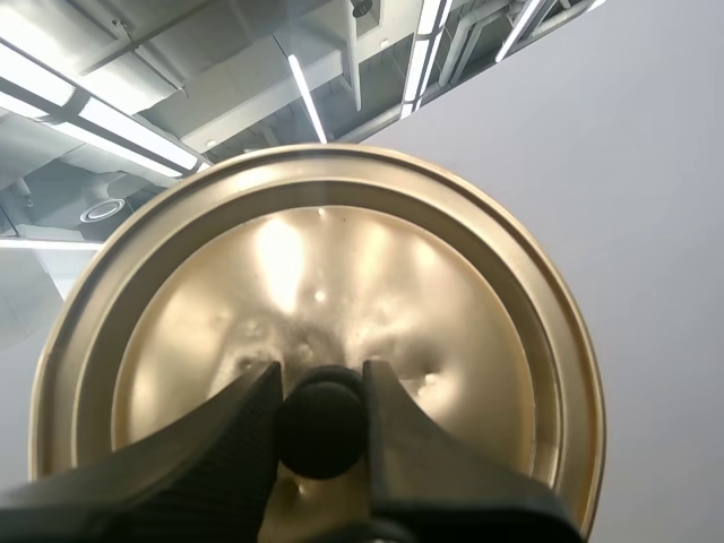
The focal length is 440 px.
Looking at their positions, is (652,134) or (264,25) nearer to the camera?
(652,134)

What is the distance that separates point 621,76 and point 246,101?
3.626 metres

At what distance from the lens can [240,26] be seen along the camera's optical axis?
2.750 meters

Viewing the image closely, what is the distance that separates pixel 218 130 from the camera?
3737 mm

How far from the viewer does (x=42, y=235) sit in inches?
124.06

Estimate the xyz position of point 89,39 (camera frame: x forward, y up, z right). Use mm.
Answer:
(2449, 1303, -1575)

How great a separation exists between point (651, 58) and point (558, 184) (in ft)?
0.472

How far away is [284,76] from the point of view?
341.8cm

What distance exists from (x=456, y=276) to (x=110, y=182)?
12.134 feet

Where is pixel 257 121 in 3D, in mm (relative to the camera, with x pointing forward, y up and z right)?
(3822, 1298, -981)

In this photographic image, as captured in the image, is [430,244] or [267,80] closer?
[430,244]

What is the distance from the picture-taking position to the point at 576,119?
0.393 metres

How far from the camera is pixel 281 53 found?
3.147m

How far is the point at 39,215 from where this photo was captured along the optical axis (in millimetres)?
3191

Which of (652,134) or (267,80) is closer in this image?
(652,134)

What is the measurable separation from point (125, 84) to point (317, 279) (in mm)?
3396

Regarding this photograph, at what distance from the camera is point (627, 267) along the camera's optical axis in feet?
1.287
